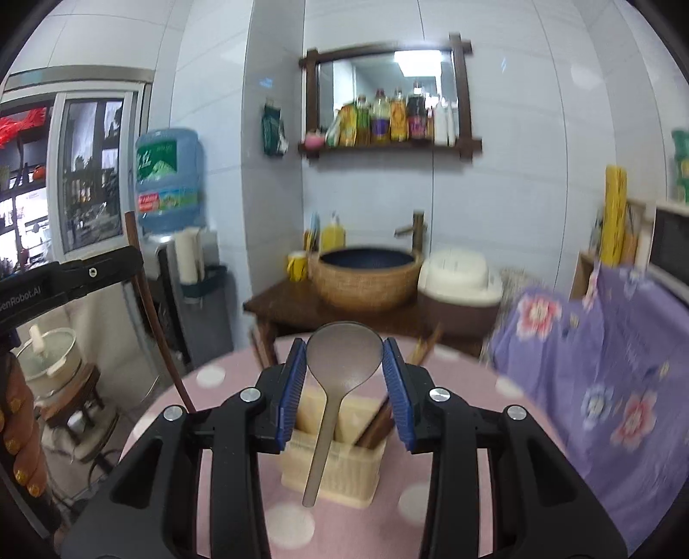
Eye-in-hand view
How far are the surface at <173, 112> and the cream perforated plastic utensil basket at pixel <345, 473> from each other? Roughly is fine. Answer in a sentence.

That's roughly 1429 mm.

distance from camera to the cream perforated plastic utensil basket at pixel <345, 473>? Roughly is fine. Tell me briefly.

Maybe 231 mm.

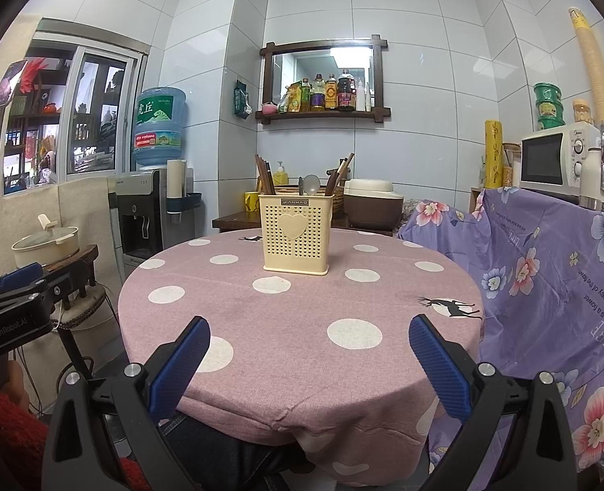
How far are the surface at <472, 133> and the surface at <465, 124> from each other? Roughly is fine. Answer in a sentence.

That's roughly 70 mm.

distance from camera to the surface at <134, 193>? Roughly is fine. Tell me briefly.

Maybe 943 mm.

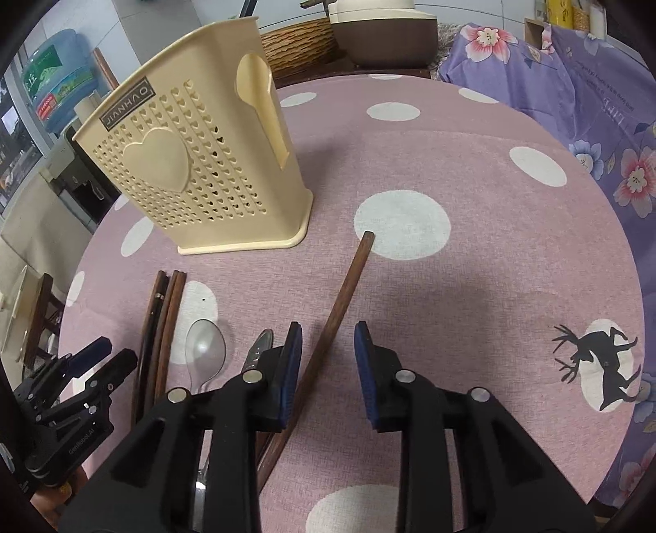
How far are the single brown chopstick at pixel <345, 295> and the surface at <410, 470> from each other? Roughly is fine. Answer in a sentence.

That's roughly 116 mm.

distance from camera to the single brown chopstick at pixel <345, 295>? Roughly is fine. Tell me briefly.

Maybe 154 mm.

